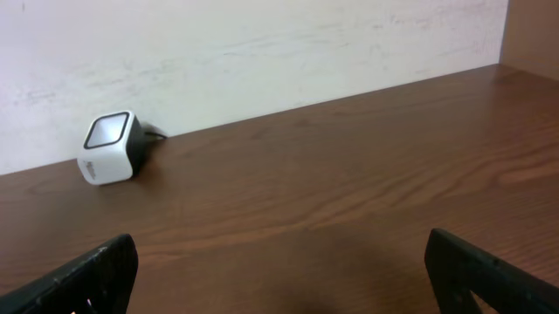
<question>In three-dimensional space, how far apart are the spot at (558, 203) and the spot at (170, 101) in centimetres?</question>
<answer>roughly 58.4 centimeters</answer>
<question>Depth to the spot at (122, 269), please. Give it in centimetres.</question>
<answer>Estimated at 8.4 centimeters.</answer>
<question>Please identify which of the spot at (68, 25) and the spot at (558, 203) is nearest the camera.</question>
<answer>It looks like the spot at (558, 203) is nearer.</answer>
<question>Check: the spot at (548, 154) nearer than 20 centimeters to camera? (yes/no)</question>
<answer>No.</answer>
